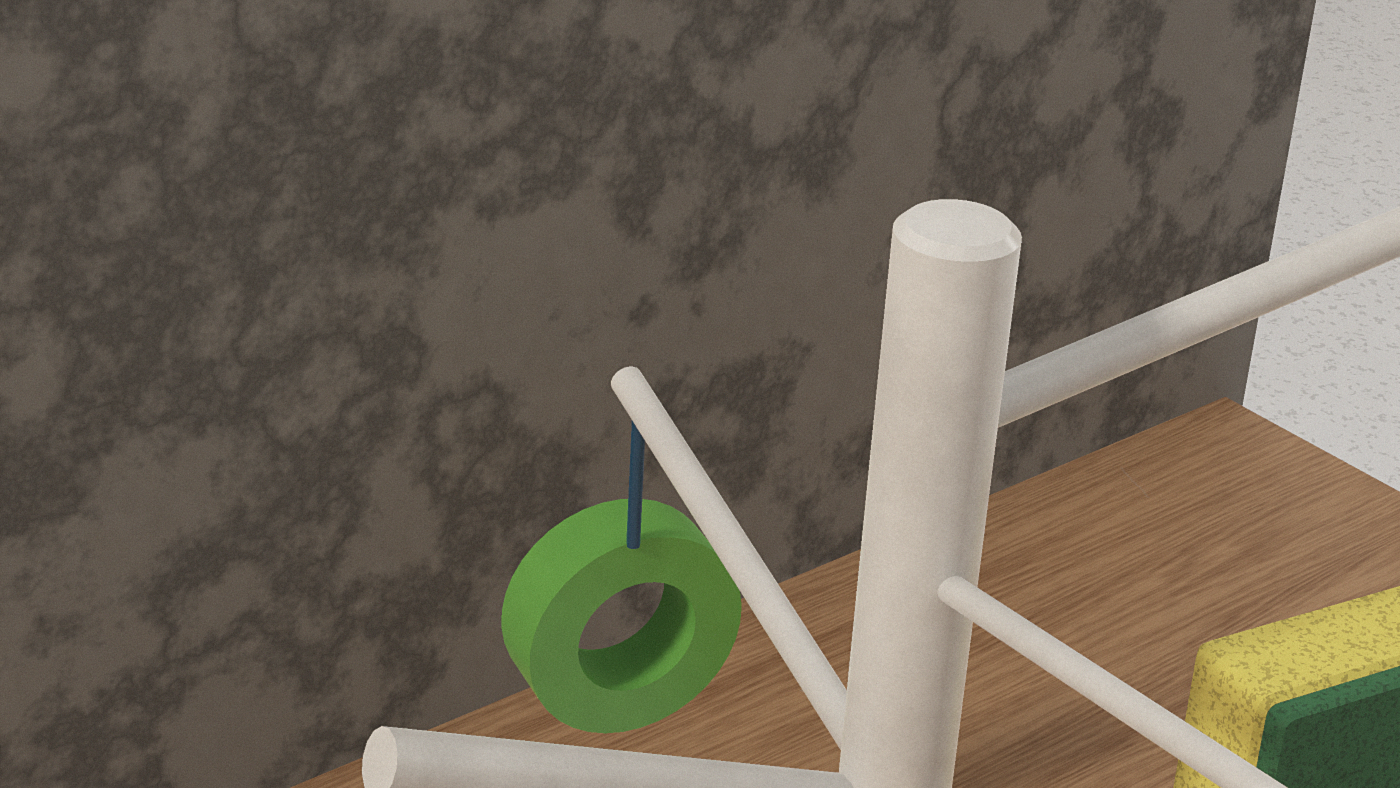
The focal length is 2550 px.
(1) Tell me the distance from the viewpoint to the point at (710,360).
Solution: Approximately 78.7 centimetres
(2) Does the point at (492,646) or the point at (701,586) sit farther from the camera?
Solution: The point at (492,646)
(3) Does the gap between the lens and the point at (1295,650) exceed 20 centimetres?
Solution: Yep
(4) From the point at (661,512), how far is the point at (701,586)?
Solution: Approximately 2.1 centimetres
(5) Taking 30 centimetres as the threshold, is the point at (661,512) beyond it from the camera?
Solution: Yep
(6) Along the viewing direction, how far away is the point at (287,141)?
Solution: Approximately 65.0 centimetres
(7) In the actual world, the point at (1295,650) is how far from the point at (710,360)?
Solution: Approximately 28.5 centimetres
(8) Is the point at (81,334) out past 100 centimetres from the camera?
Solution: Nope
